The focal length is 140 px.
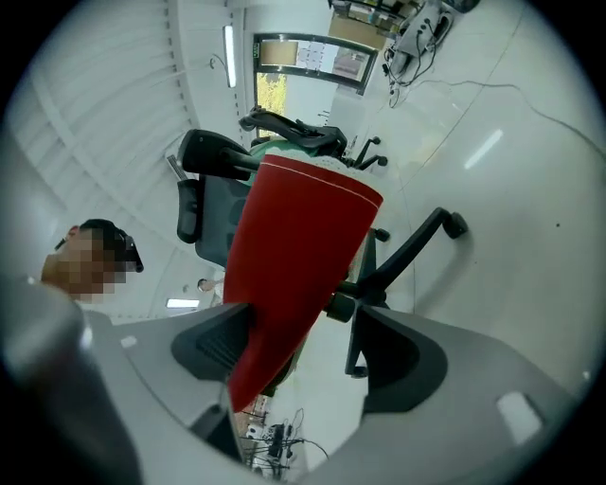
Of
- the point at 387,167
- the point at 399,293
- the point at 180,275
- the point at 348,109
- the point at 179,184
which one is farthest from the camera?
the point at 180,275

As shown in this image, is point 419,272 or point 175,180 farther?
point 175,180

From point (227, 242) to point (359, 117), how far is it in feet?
9.26

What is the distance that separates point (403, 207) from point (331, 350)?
0.94m

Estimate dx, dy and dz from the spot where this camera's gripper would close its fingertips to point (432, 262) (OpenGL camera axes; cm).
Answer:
(38.6, -2.5, -23.3)

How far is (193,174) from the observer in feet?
6.54

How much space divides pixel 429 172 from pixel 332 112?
2505 millimetres

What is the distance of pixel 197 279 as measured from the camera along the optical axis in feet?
10.49

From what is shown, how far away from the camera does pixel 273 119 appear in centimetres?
82.8

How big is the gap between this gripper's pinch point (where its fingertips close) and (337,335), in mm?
941

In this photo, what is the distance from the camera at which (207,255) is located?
0.67m

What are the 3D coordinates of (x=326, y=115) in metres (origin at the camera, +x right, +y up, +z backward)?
(0.490, 2.791, -2.689)

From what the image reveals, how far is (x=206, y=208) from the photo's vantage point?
0.59 metres

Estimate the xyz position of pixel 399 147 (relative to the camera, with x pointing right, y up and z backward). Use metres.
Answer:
(0.527, 0.500, -0.639)

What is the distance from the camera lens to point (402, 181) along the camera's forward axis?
0.56 metres

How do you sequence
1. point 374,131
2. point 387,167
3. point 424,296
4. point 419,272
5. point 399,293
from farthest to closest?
1. point 374,131
2. point 387,167
3. point 399,293
4. point 419,272
5. point 424,296

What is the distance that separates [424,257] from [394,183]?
1.402 feet

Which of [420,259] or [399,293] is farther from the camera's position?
[399,293]

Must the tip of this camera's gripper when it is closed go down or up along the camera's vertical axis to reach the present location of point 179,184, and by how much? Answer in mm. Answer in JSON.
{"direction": "up", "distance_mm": 310}

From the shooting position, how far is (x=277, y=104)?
8.987ft

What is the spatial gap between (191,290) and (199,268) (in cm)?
60.8

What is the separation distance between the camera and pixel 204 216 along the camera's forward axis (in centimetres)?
60.7

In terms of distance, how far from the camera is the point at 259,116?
76.4cm

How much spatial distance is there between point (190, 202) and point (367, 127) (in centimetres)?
197.0

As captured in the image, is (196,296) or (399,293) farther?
(196,296)

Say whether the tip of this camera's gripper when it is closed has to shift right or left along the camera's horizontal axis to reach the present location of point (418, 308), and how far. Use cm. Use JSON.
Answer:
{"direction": "right", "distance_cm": 34.6}

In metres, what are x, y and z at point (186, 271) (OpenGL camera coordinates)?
(-2.761, -0.809, -2.724)
